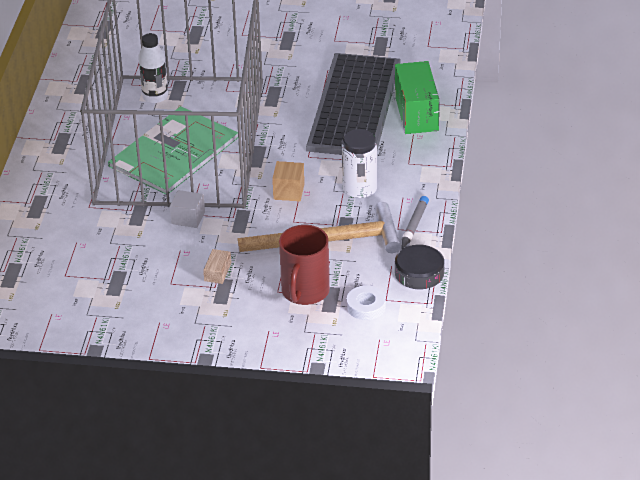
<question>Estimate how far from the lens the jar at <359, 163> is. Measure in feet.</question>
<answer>11.7 ft</answer>
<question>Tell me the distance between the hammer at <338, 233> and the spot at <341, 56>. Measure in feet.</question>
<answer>1.8 ft</answer>
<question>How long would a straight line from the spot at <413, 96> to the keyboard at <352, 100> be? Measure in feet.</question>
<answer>0.5 ft</answer>
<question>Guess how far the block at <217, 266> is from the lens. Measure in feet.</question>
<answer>11.3 ft</answer>
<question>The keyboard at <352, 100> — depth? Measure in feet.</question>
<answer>12.5 ft</answer>
